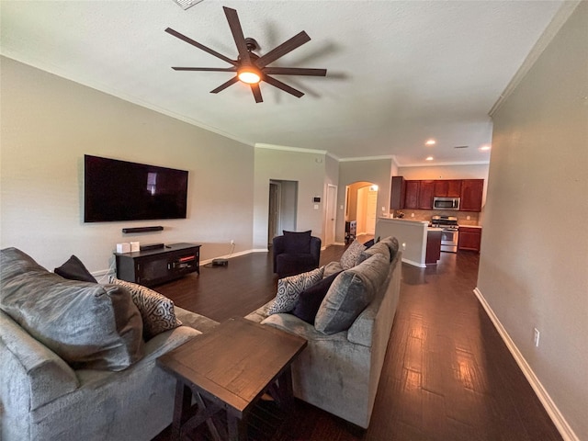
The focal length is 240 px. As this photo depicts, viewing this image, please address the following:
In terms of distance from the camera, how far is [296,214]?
682 cm

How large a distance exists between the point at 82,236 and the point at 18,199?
738 mm

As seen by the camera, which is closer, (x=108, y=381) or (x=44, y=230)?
(x=108, y=381)

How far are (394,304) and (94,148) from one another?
432 centimetres

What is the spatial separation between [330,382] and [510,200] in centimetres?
272

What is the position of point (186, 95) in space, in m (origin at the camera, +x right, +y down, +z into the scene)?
(-1.54, -1.81, 3.49)

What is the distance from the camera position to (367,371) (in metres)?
1.36

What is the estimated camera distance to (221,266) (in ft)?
16.0

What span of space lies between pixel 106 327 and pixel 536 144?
10.7 ft

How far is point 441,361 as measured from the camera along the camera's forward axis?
2.08m

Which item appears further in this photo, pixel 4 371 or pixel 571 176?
pixel 571 176

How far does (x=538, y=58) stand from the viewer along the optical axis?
85.7 inches

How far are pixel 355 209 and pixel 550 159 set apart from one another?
27.0 ft

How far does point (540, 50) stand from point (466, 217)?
21.8 ft

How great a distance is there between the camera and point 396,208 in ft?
25.5

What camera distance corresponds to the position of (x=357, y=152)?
22.8ft

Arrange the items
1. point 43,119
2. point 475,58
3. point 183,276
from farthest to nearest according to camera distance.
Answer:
point 183,276
point 43,119
point 475,58

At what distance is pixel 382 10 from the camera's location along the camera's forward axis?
73.4 inches

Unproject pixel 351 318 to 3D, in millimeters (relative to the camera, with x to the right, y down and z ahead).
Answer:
(343, 585, 1445)

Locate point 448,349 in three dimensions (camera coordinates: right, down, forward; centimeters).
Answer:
(144, 120, 225)

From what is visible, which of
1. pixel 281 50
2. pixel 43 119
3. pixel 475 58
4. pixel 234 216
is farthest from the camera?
pixel 234 216

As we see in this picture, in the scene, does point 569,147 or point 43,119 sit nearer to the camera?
point 569,147

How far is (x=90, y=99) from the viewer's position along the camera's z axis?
3.22 meters
